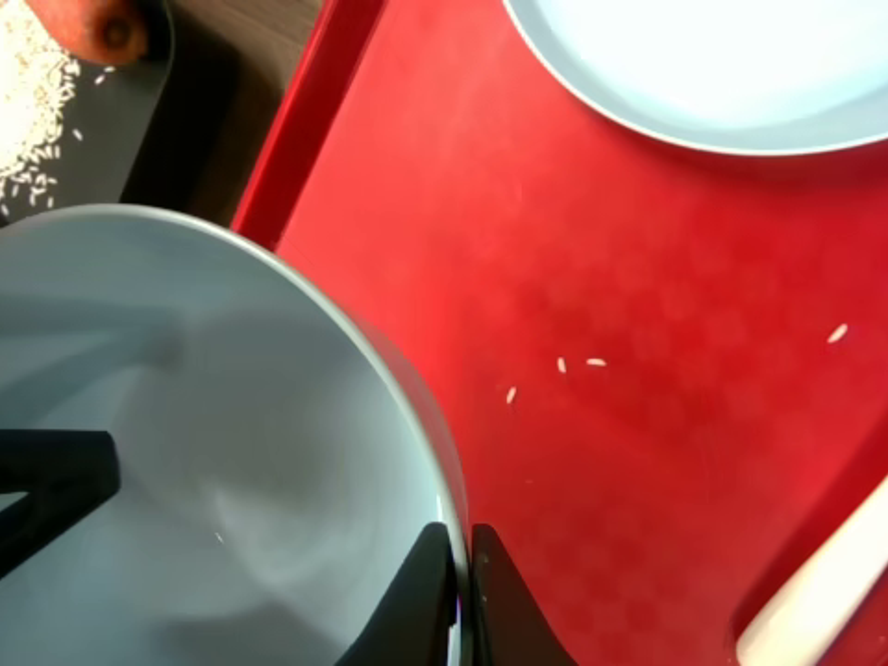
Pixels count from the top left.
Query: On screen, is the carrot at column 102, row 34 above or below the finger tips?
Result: above
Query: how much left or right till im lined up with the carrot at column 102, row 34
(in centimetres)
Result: 15.2 left
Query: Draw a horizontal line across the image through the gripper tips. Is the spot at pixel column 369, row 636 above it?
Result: no
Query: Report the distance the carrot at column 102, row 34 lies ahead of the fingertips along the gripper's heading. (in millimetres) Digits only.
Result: 208
